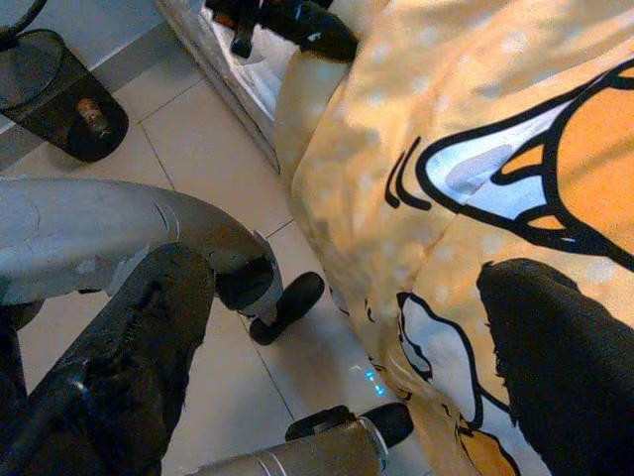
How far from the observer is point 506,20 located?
208mm

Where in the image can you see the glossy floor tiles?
[214,169]

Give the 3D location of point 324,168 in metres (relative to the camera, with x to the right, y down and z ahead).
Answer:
(0.005, -0.051, 0.304)

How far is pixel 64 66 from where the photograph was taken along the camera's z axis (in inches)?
36.44

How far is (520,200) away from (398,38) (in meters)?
0.125

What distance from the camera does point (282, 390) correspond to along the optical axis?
804 mm

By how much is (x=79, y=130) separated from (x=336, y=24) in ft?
3.256

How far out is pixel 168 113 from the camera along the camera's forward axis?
1067 millimetres

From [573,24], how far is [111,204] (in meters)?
0.321

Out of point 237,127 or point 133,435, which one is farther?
point 237,127

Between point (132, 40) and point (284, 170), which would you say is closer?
point (284, 170)

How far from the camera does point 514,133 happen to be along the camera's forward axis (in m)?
0.206

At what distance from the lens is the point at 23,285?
0.882 feet

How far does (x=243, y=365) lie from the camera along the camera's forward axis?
0.833 meters

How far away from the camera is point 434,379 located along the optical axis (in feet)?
0.887

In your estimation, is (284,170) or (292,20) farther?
(284,170)

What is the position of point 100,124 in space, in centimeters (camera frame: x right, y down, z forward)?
(-56.0, -28.6, 103.1)
